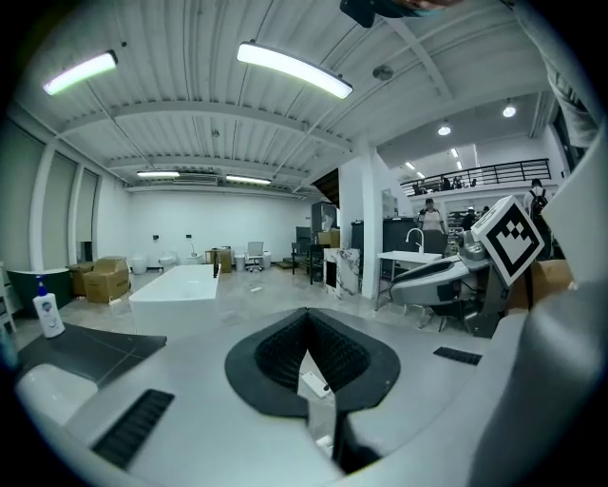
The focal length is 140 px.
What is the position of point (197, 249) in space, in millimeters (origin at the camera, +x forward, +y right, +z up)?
(3918, -3371, -323)

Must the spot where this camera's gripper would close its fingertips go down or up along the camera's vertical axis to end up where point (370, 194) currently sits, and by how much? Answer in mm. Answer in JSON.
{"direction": "up", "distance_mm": 804}

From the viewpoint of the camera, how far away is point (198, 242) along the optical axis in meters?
3.932

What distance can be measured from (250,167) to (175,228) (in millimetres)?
3052

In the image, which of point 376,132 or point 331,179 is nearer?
point 376,132

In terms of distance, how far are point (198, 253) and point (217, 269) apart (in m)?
3.242

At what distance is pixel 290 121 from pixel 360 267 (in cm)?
279.9

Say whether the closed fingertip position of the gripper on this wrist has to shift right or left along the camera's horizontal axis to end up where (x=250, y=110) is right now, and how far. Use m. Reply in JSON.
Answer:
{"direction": "left", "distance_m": 0.784}

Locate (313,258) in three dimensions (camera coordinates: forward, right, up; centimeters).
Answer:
(330.9, 20.5, -43.6)

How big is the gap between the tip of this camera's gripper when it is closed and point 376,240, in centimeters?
239.9

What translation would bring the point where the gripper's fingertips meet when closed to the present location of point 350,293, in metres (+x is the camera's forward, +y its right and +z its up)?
(2.209, 0.779, -0.874)

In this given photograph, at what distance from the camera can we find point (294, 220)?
215.50 inches

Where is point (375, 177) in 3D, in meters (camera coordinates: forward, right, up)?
(2.216, 1.230, 1.070)

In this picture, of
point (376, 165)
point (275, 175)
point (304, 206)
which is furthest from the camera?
point (304, 206)

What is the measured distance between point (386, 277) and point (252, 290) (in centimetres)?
240.2

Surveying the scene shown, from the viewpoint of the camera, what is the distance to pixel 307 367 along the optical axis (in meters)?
0.902

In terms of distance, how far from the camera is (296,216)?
18.093 feet

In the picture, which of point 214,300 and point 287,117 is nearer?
point 214,300

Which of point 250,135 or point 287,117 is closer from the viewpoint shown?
point 287,117

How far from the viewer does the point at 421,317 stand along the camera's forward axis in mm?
1359

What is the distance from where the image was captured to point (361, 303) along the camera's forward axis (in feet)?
6.488

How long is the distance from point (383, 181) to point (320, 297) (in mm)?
3275

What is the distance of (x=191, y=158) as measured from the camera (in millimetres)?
2543

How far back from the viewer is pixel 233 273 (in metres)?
3.757

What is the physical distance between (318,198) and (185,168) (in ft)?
15.109

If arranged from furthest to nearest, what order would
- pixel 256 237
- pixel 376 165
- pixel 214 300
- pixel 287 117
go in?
pixel 256 237 → pixel 376 165 → pixel 287 117 → pixel 214 300

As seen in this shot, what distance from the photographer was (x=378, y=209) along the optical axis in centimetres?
222.9
